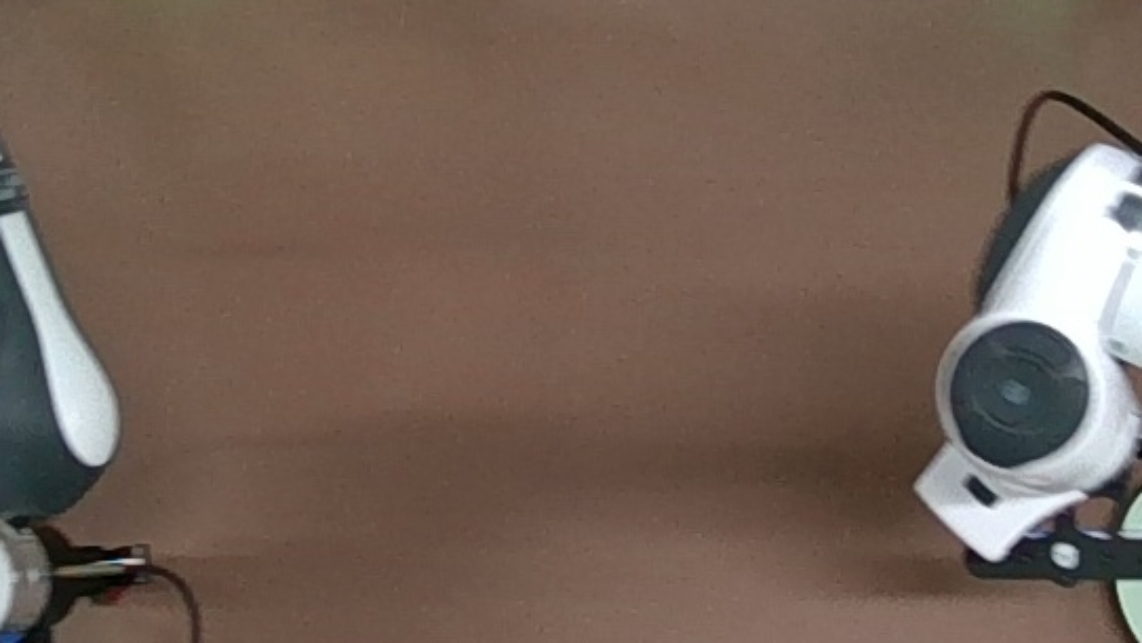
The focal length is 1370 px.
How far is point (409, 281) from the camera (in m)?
1.15
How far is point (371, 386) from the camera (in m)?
1.12
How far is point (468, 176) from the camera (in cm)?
118.6
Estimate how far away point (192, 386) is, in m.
1.12
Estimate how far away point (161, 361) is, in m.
1.13
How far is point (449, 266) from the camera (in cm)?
115.7
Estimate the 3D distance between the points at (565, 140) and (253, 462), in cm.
38.6
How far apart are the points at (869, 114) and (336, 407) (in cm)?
52.8
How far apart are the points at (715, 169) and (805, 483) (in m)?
0.29
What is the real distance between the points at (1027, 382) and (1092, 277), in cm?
6.1
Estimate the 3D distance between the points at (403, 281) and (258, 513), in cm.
22.8
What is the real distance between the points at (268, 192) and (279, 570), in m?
0.33
